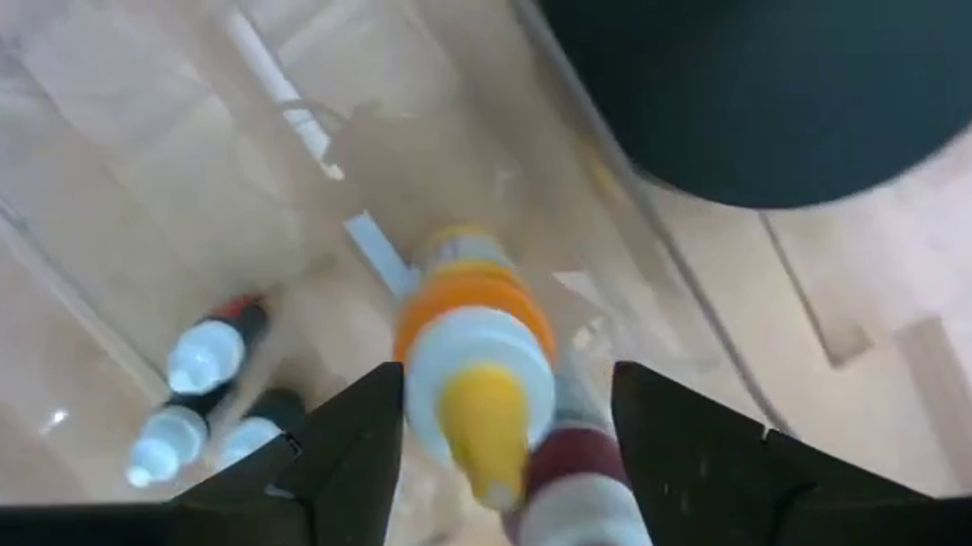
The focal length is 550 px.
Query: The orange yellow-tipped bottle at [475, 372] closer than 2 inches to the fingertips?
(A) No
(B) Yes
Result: B
